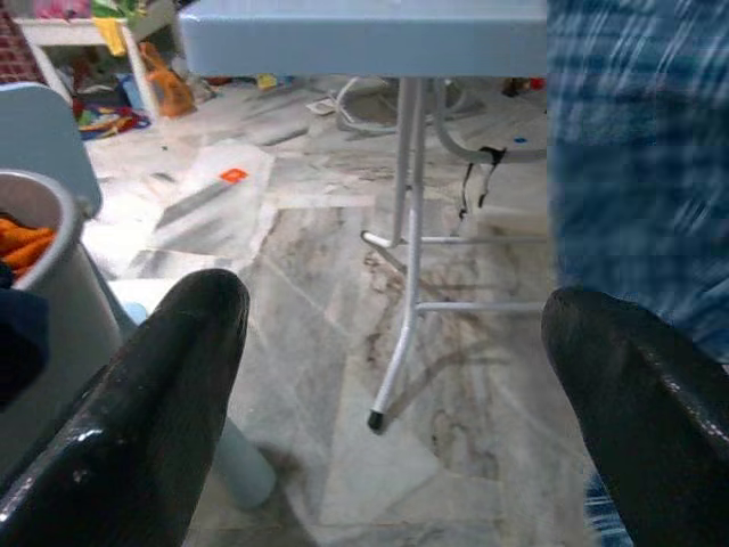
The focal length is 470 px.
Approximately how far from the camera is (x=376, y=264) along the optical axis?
123.6cm

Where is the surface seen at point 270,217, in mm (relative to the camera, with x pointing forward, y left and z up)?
(1415, 300, 164)

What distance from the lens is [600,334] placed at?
82 mm

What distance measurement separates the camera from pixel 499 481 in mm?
814

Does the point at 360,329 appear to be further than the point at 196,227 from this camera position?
No

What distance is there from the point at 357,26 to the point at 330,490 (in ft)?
2.412

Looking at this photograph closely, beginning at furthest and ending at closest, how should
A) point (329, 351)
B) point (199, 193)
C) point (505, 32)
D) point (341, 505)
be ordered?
point (199, 193)
point (329, 351)
point (341, 505)
point (505, 32)

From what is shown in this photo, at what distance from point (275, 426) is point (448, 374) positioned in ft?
1.195

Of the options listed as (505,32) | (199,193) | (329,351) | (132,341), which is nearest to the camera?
(132,341)

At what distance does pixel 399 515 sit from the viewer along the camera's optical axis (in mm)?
780

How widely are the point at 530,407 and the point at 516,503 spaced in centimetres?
19.0

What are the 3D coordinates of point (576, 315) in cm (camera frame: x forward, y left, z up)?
(9.0, -4.0, -0.8)

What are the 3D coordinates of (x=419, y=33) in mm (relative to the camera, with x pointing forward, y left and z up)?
(342, -37, 175)

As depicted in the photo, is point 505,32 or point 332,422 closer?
point 505,32

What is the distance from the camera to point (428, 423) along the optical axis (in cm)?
89.3

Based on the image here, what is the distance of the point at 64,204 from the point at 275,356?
0.621 meters

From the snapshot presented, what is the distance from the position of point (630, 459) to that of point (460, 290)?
109.2 cm

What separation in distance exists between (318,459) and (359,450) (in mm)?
76

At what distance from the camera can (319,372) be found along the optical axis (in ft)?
3.242

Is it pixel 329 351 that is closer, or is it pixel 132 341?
pixel 132 341

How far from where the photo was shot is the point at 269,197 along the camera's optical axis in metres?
1.497

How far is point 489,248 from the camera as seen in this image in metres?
1.257

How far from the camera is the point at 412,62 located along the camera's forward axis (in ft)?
1.158
